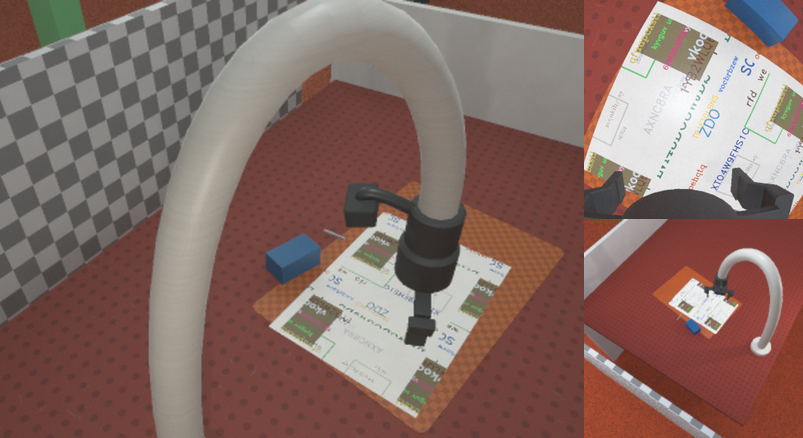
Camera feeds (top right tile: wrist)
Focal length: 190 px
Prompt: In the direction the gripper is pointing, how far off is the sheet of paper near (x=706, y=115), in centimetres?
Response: Estimated 5.3 centimetres.

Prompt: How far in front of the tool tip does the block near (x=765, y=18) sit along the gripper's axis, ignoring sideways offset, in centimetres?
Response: About 2.1 centimetres.

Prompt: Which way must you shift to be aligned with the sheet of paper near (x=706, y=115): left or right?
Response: Confirmed: right.

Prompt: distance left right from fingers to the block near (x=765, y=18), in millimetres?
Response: 86 millimetres to the right to line up with the block near (x=765, y=18).

